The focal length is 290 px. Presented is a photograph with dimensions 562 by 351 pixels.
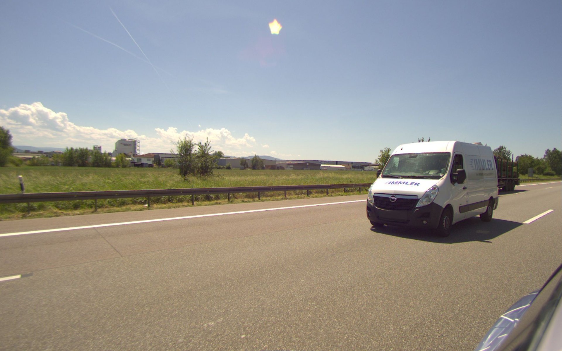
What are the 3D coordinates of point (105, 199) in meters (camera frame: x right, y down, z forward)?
(-7.90, 1.22, 13.34)

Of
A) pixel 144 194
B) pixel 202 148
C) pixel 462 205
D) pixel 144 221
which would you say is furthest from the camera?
pixel 202 148

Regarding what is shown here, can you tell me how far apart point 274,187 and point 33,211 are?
10698 millimetres

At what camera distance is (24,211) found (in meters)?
10.6

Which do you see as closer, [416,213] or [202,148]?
[416,213]

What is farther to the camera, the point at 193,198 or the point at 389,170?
the point at 193,198

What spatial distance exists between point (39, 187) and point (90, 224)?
22.5ft

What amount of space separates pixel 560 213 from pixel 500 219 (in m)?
3.51

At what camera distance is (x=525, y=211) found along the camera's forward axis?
37.7 feet

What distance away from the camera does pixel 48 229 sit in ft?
24.5

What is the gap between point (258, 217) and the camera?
9.68 meters

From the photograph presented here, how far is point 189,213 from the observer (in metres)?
10.4

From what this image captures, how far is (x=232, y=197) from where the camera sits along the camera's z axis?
1525 centimetres

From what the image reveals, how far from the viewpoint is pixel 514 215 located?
1050cm

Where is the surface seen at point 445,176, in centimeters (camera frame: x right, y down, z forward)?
(420, 9, 725)

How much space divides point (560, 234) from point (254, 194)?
13.9 metres

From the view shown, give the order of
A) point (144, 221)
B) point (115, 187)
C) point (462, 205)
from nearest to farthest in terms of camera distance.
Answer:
point (462, 205), point (144, 221), point (115, 187)

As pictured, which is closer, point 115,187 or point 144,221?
point 144,221

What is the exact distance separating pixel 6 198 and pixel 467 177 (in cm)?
1412

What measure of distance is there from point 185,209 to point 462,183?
31.1ft

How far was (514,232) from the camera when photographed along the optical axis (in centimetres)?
741

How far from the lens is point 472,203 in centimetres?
797

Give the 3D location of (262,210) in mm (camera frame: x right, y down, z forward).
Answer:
(-599, 1456, 11599)
